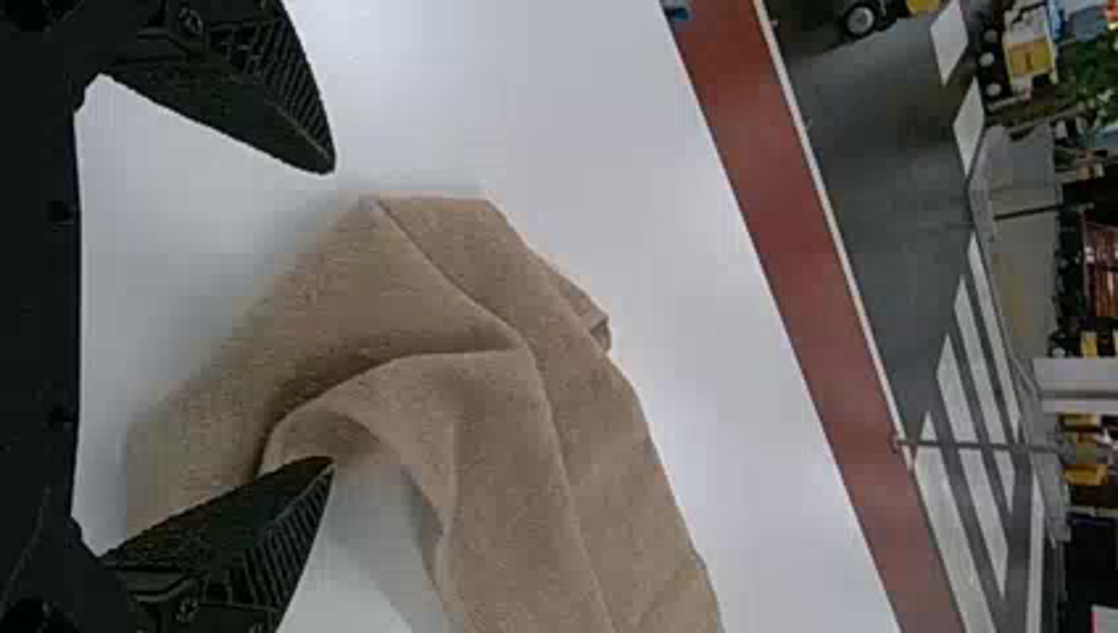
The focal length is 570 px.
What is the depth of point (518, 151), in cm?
34.9
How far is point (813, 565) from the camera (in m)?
0.56
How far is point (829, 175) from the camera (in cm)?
299.1
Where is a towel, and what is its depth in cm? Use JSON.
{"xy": [412, 354], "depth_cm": 27.8}
